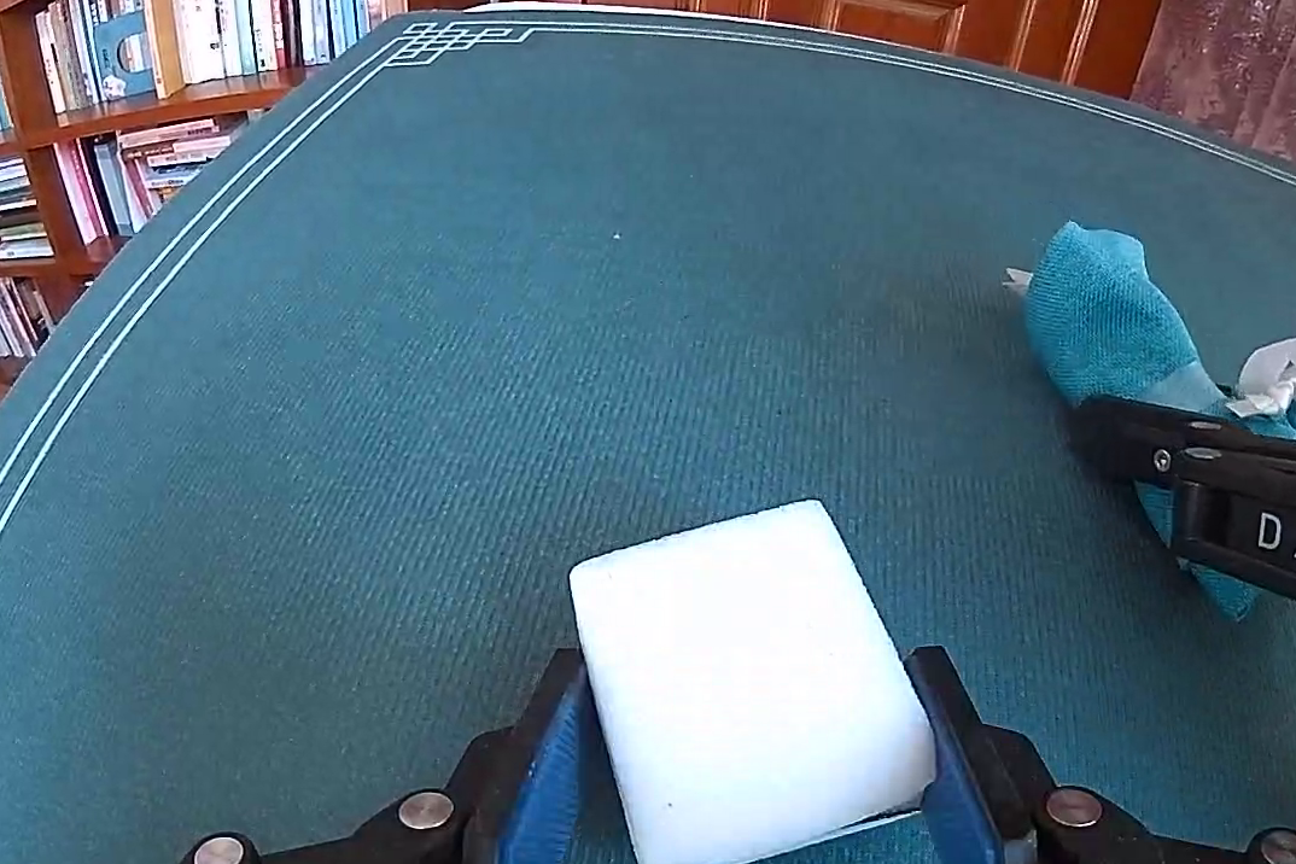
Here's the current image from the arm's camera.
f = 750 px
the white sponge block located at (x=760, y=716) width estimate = 4 cm
